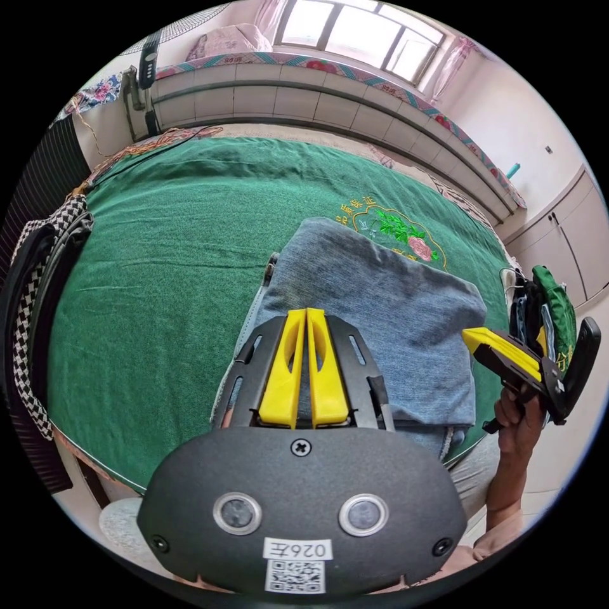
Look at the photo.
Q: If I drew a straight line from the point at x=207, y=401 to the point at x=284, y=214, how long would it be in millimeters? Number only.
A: 308
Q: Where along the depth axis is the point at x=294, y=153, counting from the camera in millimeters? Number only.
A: 360
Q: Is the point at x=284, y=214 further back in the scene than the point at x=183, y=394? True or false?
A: True
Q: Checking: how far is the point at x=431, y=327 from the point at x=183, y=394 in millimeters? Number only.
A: 362
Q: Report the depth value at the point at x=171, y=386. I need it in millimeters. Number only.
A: 170
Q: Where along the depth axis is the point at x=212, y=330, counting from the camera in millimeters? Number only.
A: 204
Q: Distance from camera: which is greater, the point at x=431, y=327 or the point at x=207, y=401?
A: point at x=431, y=327
